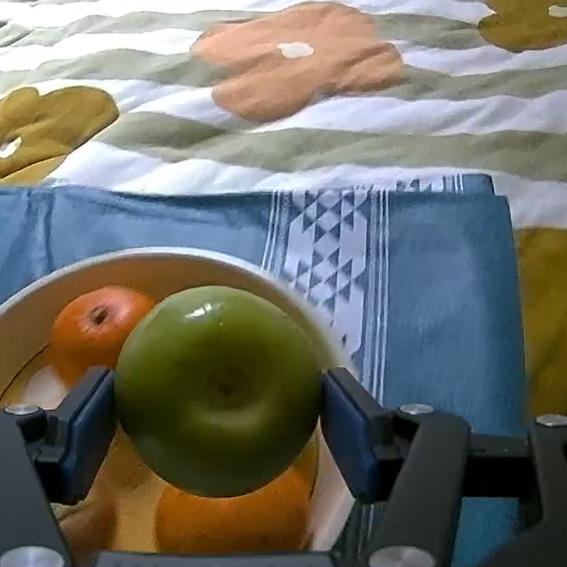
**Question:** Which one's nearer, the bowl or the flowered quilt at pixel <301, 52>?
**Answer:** The bowl.

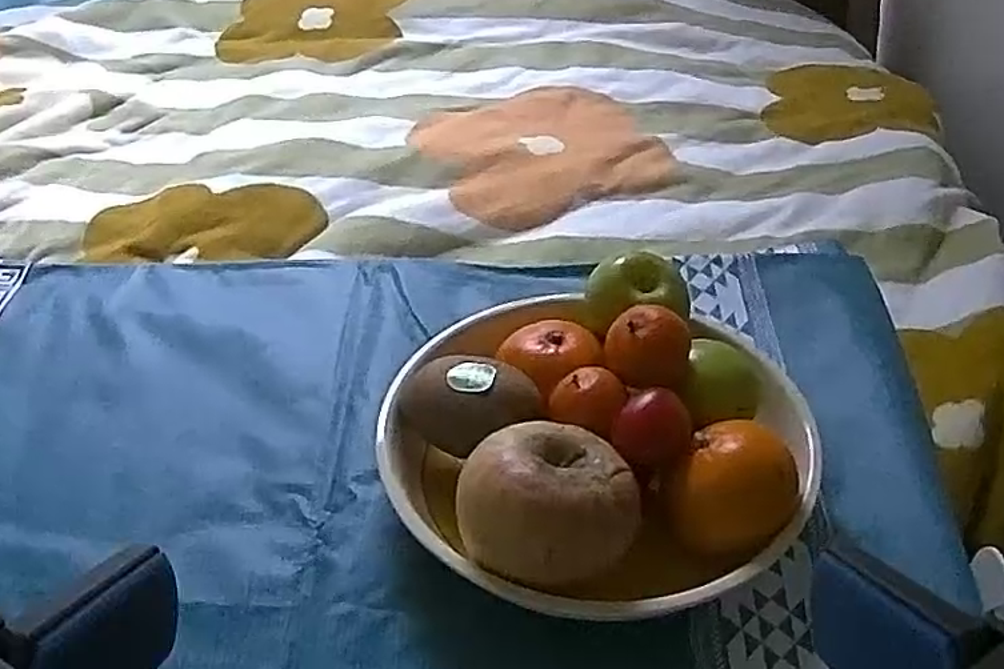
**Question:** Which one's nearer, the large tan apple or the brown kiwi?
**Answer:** The large tan apple.

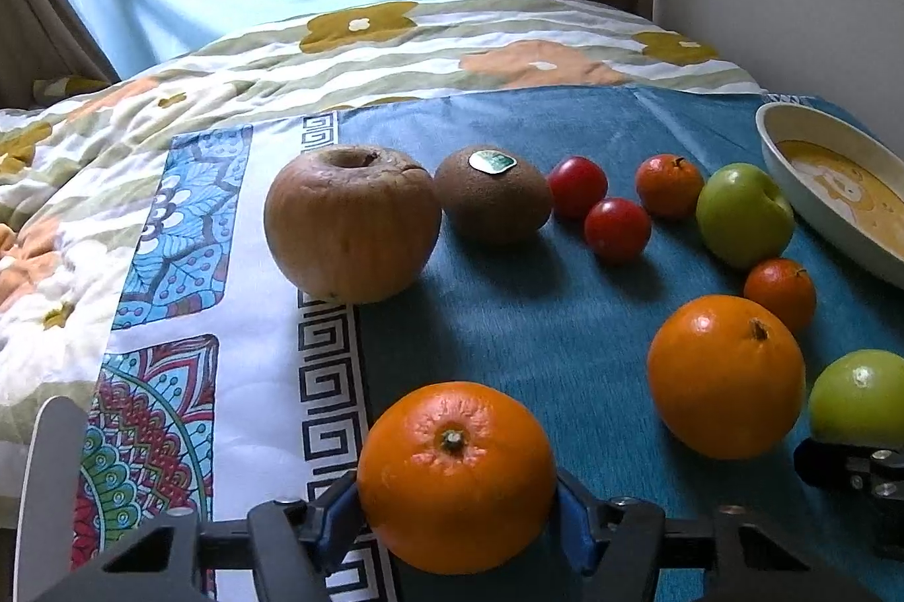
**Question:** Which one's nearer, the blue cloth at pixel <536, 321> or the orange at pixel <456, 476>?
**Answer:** The orange.

